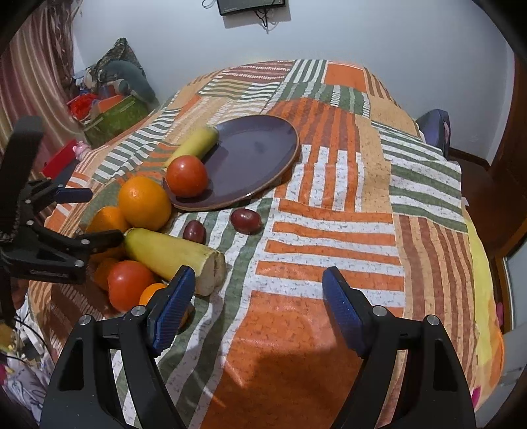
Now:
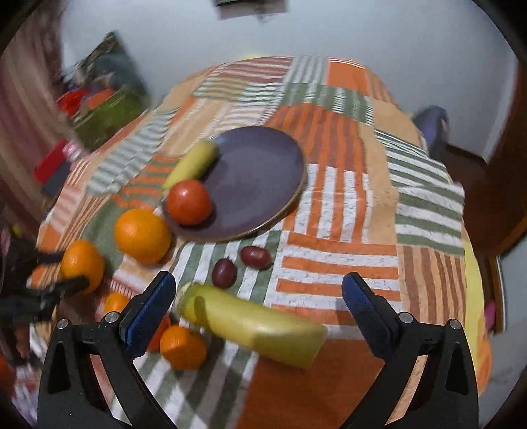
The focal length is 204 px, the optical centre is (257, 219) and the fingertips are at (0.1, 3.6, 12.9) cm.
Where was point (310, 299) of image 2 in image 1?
[300, 257]
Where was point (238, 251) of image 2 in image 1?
[230, 215]
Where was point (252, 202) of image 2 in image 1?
[246, 176]
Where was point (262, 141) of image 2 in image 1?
[259, 126]
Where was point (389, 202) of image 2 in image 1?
[382, 173]
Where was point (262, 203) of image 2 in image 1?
[255, 175]
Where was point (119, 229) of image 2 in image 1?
[124, 195]
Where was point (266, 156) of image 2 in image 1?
[262, 138]
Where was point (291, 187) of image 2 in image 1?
[283, 160]
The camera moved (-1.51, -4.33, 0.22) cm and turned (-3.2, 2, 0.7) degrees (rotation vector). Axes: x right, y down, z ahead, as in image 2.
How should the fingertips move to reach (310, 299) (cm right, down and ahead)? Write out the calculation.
Same point in image 1: (300, 257)
Lens distortion: too large to triangulate
Estimated depth ≈ 15.4 cm
Right of the camera ≈ 4.3 cm
Down from the camera ≈ 6.5 cm
From the fingertips = (right, down, depth) - fingertips = (4.3, 6.5, 15.4) - (0.1, 3.6, 12.9) = (4.2, 2.9, 2.5) cm
Between the fingers? no
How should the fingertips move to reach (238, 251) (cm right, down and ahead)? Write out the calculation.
Same point in image 1: (230, 215)
Lens distortion: small
Corrected for the turn = (230, 215) rotated by (3.2, -2, -0.7) degrees = (223, 204)
Parallax in y = 204 - 251 = -47 px
Pixels from centre = 204 - 219 = -15 px
Depth = (focal length × move down - pixels from centre × move ahead) / parallax = (204 × (-4.33) - (-15) × 0.22) / (-47) = (-883.32 - (-3.3)) / (-47) = -880.02 / (-47) = 18.7 cm
Right of the camera = (x - centre x) × depth / focal length = (238 - 257) × 18.7 / 204 = -1.7 cm
Down from the camera = (y - centre y) × depth / focal length = (251 - 219) × 18.7 / 204 = 2.9 cm
From the fingertips = (right, down, depth) - fingertips = (-1.7, 2.9, 18.7) - (0.1, 3.6, 12.9) = (-1.8, -0.7, 5.8) cm
Between the fingers? no
